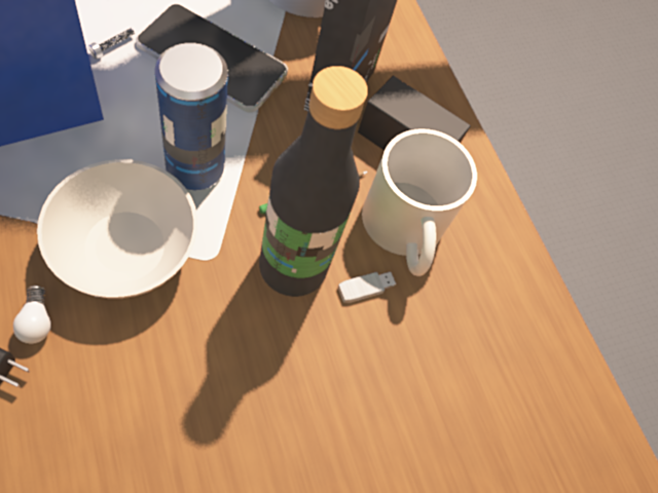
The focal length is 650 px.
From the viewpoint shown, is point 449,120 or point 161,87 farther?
point 449,120

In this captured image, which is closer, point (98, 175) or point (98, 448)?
point (98, 448)

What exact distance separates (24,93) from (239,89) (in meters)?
0.195

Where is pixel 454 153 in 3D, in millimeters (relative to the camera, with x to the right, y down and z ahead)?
(105, -78, 554)

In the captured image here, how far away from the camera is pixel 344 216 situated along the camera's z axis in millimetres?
446

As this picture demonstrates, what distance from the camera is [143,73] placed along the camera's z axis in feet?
2.064

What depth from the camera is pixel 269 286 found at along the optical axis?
549 mm

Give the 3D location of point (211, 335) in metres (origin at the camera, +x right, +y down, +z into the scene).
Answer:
(-0.095, 0.072, 0.524)

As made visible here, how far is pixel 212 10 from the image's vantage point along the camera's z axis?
0.679m

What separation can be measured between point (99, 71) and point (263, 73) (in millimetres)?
159

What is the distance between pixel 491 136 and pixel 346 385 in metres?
1.189

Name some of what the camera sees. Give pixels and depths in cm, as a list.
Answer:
- can (192,113): 47.8 cm
- bolt (109,43): 62.7 cm

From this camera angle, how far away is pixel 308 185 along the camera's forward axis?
41.2cm

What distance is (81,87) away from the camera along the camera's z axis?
0.550 meters

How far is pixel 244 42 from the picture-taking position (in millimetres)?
655

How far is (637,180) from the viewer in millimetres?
1597

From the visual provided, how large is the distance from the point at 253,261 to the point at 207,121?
13.0 centimetres
